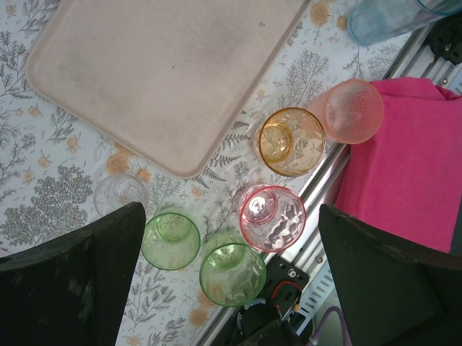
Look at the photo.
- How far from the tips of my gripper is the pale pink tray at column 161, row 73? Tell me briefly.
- Close to 305 millimeters.
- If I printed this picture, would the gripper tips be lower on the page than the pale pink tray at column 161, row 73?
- Yes.
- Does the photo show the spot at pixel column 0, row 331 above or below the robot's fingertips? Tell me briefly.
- In the photo, the spot at pixel column 0, row 331 is below the robot's fingertips.
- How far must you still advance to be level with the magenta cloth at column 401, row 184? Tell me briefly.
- 172 millimeters.
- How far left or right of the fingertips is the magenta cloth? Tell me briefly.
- My estimate is 248 millimeters right.
